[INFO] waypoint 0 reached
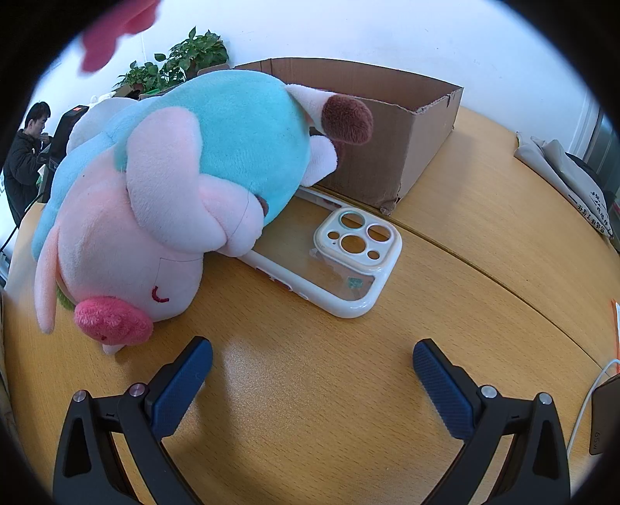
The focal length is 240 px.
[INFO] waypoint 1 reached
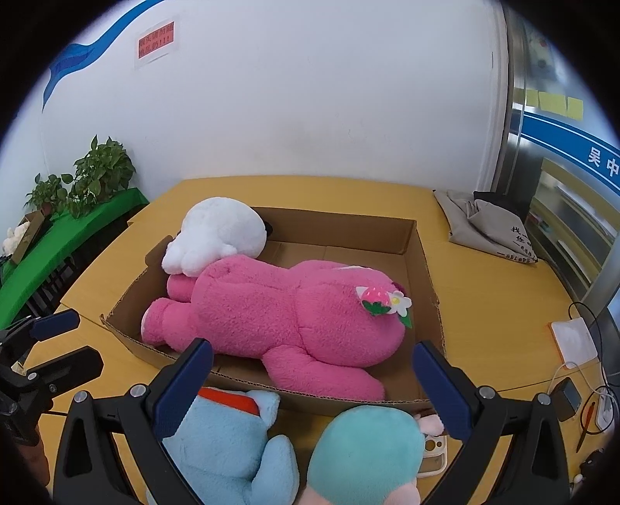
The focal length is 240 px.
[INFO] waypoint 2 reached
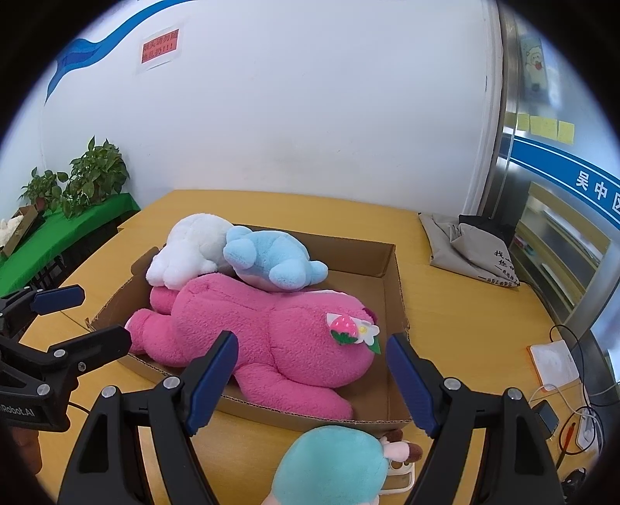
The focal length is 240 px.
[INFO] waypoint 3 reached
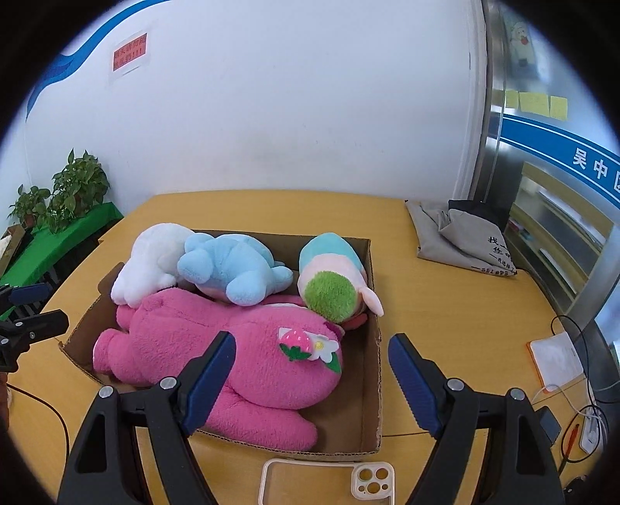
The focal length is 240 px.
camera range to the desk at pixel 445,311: 404 mm
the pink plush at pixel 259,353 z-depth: 216 mm
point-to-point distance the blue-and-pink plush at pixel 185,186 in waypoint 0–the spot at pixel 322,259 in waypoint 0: 102 mm
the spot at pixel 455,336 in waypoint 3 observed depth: 356 mm
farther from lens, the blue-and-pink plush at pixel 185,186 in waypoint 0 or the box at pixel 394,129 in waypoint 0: the box
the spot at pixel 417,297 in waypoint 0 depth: 134 mm
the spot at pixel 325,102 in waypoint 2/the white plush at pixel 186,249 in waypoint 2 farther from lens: the spot at pixel 325,102 in waypoint 2
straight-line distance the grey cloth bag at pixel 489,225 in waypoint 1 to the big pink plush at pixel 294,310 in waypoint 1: 591 mm
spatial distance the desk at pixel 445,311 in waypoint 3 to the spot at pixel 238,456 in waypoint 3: 422 mm
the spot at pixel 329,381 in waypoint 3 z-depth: 224 mm
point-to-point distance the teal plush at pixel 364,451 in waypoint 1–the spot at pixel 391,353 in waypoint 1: 130 mm
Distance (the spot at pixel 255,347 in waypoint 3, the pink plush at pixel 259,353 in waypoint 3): 7 mm
